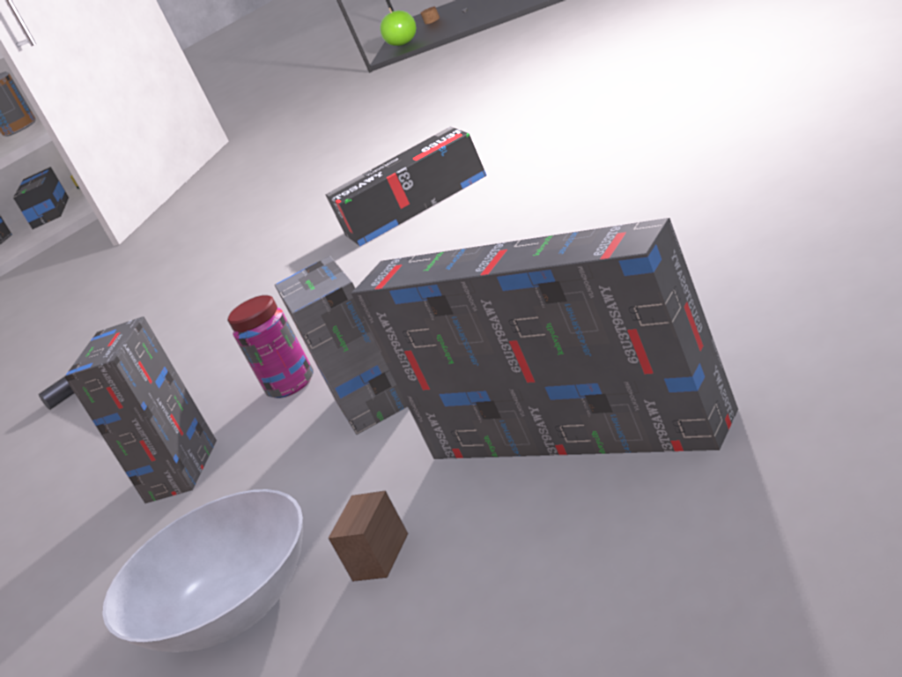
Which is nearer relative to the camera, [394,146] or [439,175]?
[439,175]

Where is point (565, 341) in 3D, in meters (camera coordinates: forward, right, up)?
(1.018, 0.093, -0.002)

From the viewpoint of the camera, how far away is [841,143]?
1.409 meters

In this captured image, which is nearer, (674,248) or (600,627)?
(600,627)

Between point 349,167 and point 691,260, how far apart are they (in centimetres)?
89.4

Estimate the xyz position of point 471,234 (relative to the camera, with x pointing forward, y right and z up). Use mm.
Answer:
(1614, 27, 133)

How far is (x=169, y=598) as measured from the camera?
1125 mm

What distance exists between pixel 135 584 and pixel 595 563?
1.405 ft

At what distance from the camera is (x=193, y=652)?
1.064 m

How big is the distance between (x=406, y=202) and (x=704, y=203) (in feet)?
1.569

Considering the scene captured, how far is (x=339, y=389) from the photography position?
1.255 m

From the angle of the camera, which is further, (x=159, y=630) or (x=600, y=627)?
(x=159, y=630)

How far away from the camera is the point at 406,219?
175.2cm

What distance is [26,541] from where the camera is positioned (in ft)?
4.496

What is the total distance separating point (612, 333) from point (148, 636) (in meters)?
0.471

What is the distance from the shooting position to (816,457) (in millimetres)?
957

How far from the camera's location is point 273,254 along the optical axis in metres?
1.858
